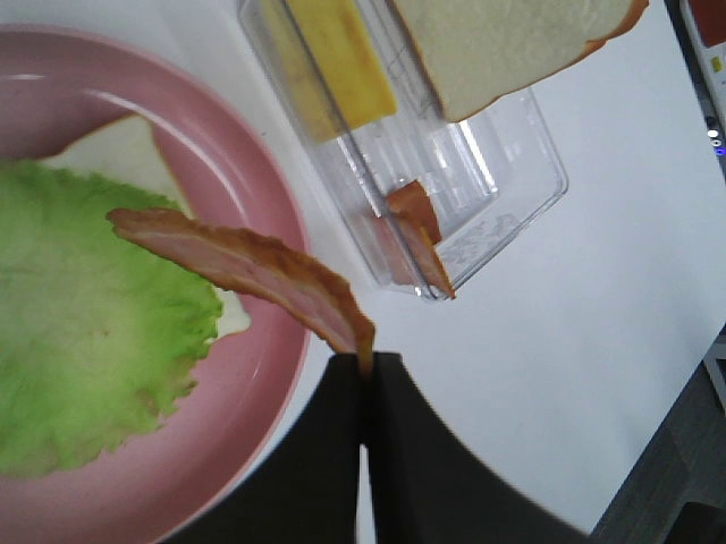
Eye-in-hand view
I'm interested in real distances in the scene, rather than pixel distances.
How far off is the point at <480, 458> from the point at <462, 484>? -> approx. 32.0 cm
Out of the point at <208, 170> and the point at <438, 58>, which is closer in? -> the point at <208, 170>
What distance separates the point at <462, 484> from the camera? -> approx. 7.1 cm
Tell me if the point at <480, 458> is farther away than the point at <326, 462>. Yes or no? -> yes
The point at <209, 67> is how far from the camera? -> approx. 28.3 cm
